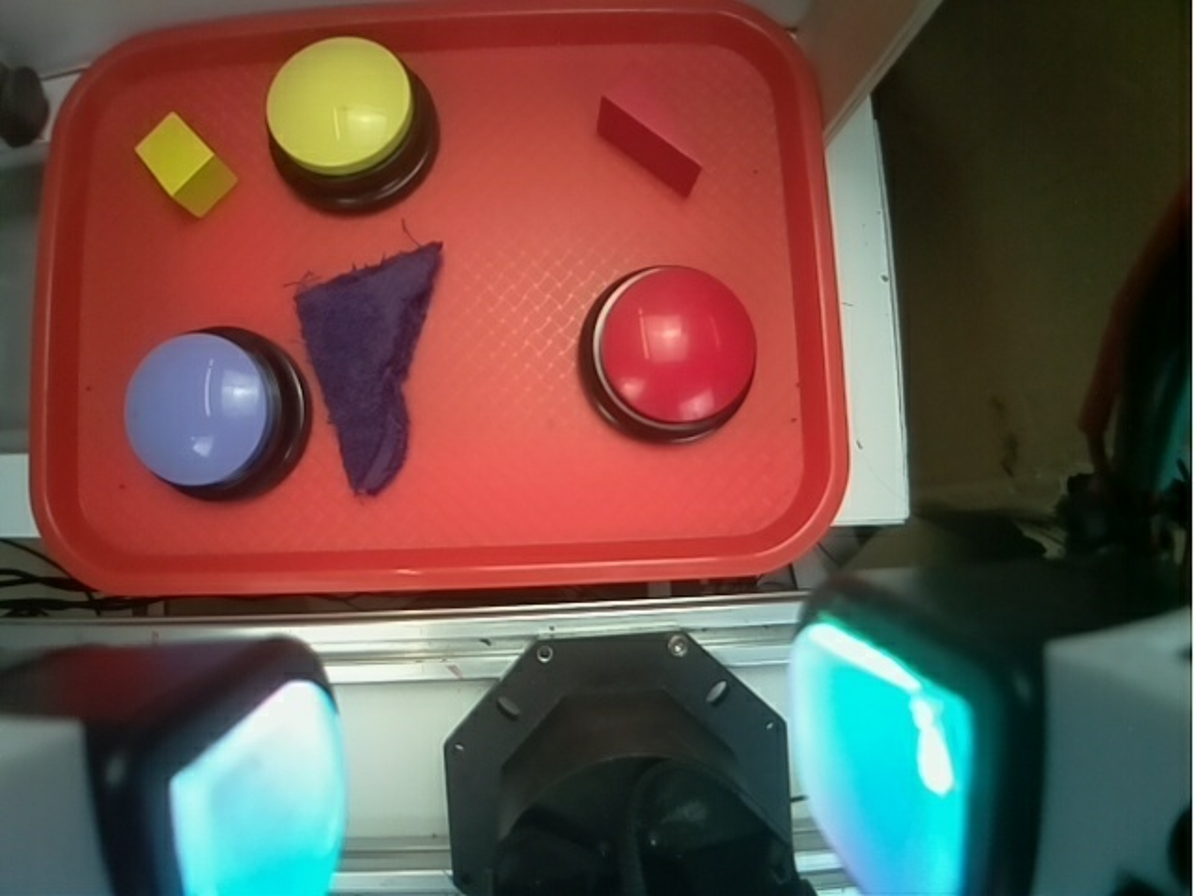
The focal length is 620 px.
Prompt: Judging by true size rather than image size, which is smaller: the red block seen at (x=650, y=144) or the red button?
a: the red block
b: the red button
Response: a

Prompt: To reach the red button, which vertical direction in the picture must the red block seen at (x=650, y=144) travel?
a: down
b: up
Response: a

